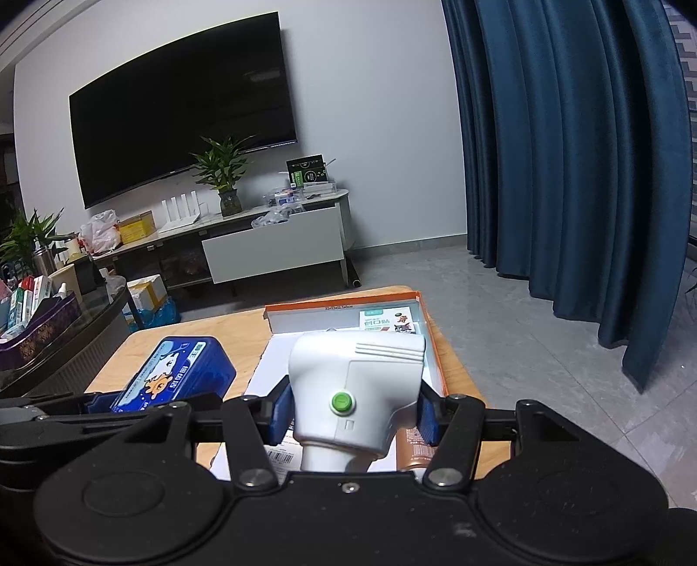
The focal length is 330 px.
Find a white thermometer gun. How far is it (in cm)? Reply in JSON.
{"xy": [355, 388], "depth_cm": 10.6}
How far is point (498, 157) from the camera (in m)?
1.23
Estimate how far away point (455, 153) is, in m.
1.62
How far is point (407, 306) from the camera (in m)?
0.45
